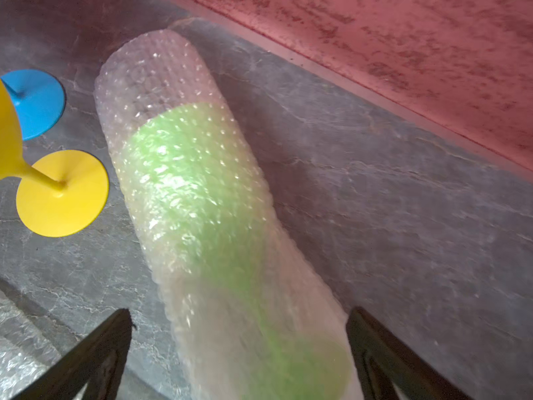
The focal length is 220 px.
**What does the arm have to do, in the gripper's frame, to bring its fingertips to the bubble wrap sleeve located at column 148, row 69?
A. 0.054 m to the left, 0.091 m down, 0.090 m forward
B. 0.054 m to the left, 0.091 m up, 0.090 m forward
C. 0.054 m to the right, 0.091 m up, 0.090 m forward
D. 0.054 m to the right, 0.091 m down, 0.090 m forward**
B. 0.054 m to the left, 0.091 m up, 0.090 m forward

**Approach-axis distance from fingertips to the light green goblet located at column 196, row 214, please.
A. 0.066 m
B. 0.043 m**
B. 0.043 m

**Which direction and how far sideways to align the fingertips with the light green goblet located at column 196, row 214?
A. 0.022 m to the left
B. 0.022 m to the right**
A. 0.022 m to the left

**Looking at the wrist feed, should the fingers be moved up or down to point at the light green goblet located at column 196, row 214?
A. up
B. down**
A. up

